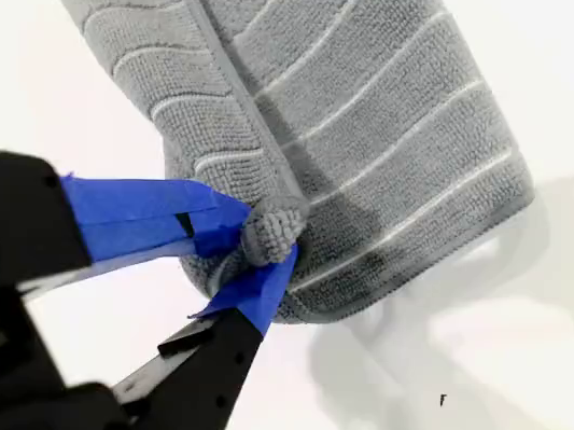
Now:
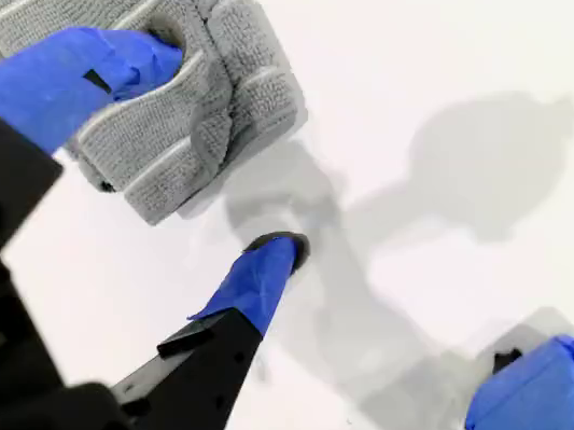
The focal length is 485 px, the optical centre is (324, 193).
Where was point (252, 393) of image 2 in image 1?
out of view
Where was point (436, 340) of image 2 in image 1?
out of view
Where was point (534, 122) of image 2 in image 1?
out of view
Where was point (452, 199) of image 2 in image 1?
out of view
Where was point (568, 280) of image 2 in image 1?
out of view
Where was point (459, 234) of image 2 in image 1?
out of view
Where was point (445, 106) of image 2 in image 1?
out of view
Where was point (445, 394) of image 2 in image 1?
out of view
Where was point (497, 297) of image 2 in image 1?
out of view
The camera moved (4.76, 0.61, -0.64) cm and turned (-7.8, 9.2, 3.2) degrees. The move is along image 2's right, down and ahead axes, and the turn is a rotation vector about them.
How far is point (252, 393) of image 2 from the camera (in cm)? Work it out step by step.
Match in image 1: out of view, so can't triangulate
Depth ≈ 20.5 cm
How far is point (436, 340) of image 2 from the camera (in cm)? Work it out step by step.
Match in image 1: out of view, so can't triangulate
Depth ≈ 17.8 cm
